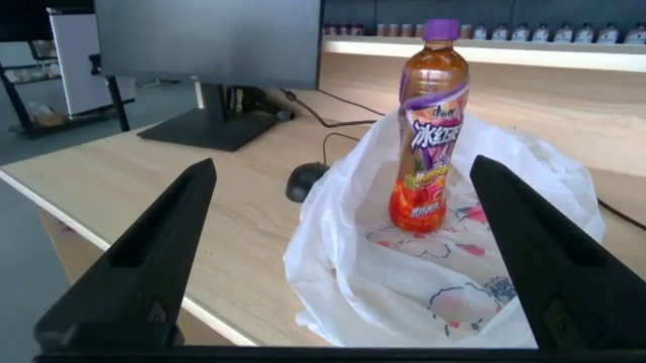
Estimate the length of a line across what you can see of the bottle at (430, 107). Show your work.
Physical span ~ 21.3 cm
Edges: (410, 229), (445, 20)
Apparent span = sqrt((445 - 410)**2 + (229 - 20)**2) = 212 px
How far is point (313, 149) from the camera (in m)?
0.602
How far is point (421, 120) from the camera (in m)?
0.317
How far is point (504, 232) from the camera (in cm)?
9.9
